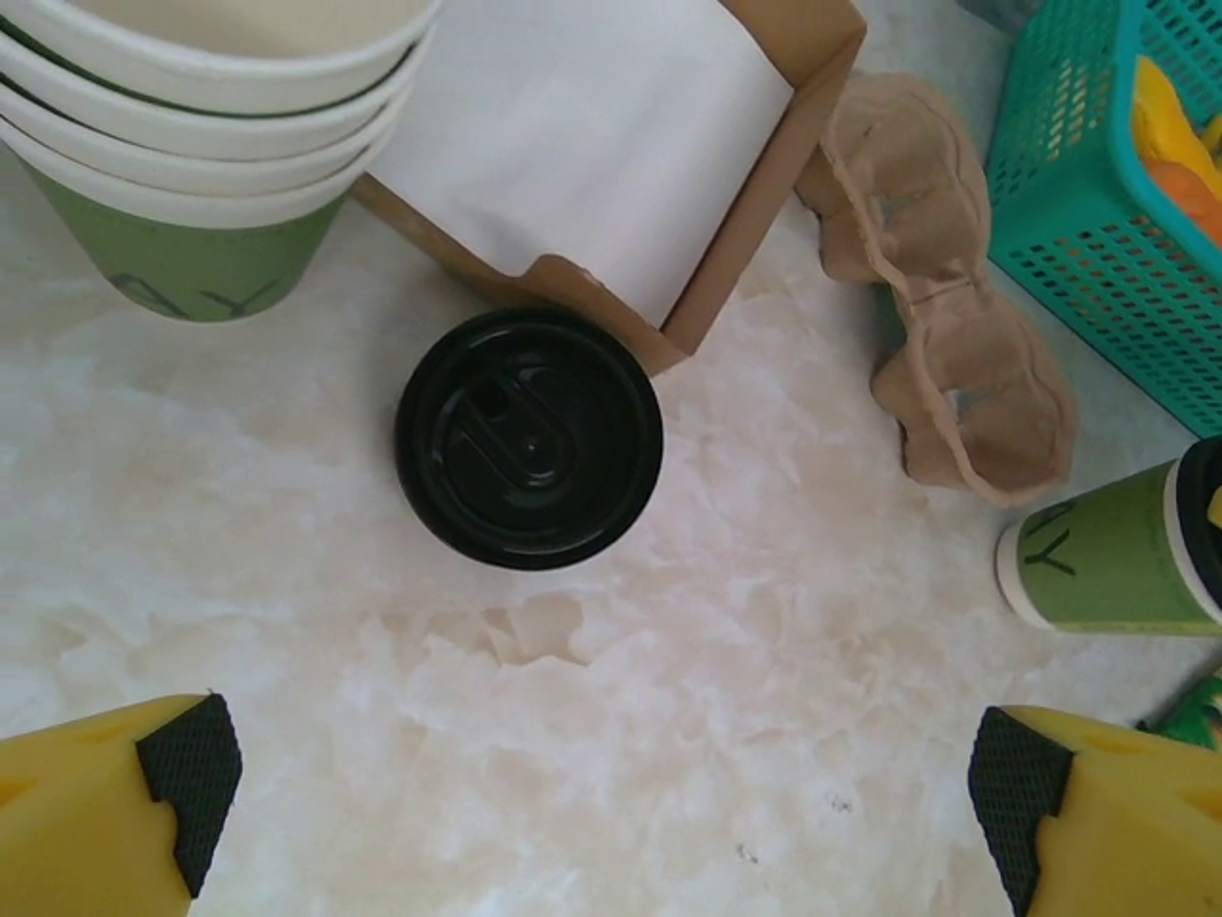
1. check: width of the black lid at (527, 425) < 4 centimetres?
No
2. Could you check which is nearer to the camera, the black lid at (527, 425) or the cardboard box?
The black lid
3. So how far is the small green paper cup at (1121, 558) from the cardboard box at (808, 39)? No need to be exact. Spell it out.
Twenty-eight centimetres
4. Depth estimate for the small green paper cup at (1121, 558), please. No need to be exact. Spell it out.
Thirty-two centimetres
